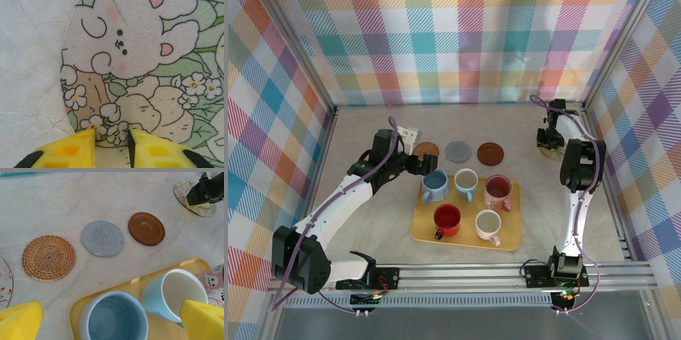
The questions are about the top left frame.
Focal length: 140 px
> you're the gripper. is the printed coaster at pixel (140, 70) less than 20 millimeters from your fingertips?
No
